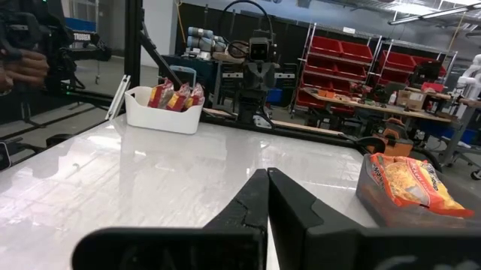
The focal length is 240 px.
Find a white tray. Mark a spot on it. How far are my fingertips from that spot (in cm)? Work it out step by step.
Where the fingertips would meet: pixel (265, 177), depth ≈ 10.9 cm
White tray: pixel (147, 117), depth ≈ 60.1 cm
Forward = object depth − fingertip depth = 60.1 − 10.9 = 49.2 cm
Right of the fingertips ≈ -24.5 cm
Down from the fingertips ≈ -6.5 cm
Straight-line distance = √(forward² + right² + down²) = √(49.2² + (-24.5)² + (-6.5)²) = 55.3 cm
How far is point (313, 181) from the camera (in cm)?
50.9
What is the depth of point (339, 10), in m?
4.399
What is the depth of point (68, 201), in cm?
32.3
